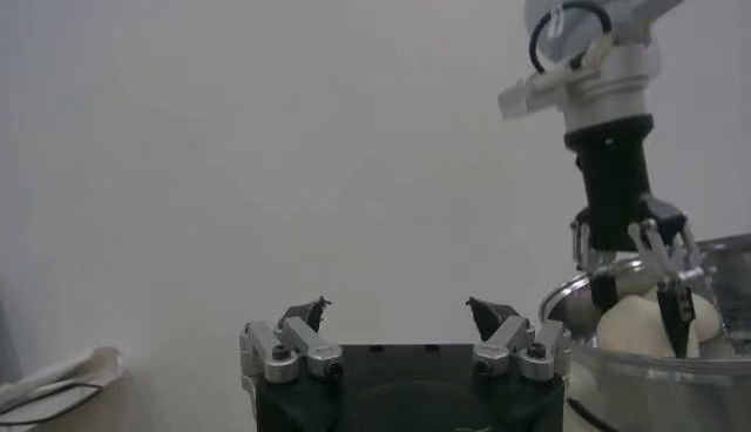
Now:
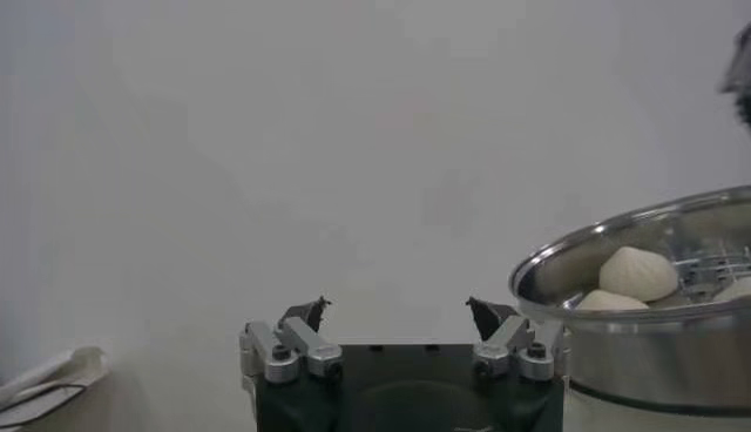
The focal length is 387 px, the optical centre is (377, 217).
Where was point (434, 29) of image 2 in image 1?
[468, 51]
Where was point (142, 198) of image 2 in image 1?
[170, 204]
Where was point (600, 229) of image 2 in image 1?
[635, 263]
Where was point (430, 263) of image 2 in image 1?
[451, 286]
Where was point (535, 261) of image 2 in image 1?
[566, 292]
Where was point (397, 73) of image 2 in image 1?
[428, 92]
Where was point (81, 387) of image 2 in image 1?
[97, 388]
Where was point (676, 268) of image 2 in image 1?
[718, 310]
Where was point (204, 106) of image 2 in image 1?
[236, 116]
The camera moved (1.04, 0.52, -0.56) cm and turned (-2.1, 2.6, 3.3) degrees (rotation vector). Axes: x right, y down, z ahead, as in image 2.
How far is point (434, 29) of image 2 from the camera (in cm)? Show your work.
Match in image 1: (468, 51)
Lens distortion: small
Without the rotation = (468, 51) rotated by (2.1, -2.6, -3.3) degrees = (441, 31)
Disparity in x = 441 − 434 = 7 px, too small to triangulate
Depth by eye ≈ 62.5 cm
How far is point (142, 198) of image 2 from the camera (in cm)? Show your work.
Match in image 1: (170, 204)
Lens distortion: small
Without the rotation = (170, 204) rotated by (2.1, -2.6, -3.3) degrees = (146, 202)
Disparity in x = 146 − 142 = 4 px, too small to triangulate
Depth by eye ≈ 62.9 cm
